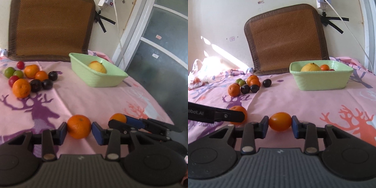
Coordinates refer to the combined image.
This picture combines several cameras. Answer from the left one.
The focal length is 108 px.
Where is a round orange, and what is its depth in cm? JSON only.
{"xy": [79, 126], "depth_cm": 14.0}
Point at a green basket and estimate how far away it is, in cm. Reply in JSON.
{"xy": [101, 80], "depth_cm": 28.8}
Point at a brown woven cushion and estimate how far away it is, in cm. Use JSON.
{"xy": [51, 28], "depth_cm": 37.2}
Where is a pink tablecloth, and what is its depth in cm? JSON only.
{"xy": [92, 101], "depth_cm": 25.4}
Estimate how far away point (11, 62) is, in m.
0.303
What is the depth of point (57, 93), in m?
0.233
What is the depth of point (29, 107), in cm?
17.9
